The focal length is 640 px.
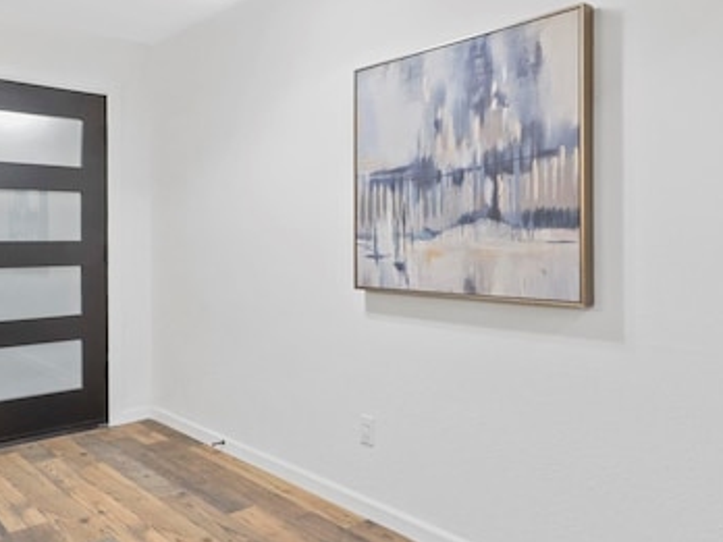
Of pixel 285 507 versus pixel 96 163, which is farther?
pixel 96 163

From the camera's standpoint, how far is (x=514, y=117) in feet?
7.09

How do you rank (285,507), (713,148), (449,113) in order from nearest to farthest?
(713,148) → (449,113) → (285,507)

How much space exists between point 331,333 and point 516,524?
104cm

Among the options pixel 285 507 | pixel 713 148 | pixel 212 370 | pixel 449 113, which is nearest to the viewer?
pixel 713 148

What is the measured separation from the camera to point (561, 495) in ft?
7.11

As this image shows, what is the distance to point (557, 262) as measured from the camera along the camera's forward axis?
2.10 meters

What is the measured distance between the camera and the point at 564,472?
7.10 ft

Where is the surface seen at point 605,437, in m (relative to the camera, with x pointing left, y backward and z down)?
(-0.71, -2.07, 0.50)

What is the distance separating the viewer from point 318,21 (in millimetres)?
2848

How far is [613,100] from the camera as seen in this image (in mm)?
2018

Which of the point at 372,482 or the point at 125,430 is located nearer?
the point at 372,482

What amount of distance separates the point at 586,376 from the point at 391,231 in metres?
0.86

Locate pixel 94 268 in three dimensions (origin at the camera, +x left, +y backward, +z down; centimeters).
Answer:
(165, -370, -1)

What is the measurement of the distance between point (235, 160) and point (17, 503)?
195cm

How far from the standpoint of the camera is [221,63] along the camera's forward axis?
3387 millimetres

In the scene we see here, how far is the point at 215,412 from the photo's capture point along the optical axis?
138 inches

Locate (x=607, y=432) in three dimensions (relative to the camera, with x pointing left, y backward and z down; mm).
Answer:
(-713, -2066, 482)

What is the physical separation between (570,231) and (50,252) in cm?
282

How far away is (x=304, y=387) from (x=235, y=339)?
58cm

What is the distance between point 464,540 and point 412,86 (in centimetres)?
167

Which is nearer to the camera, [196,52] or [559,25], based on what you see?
[559,25]

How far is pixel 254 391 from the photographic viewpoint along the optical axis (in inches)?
128
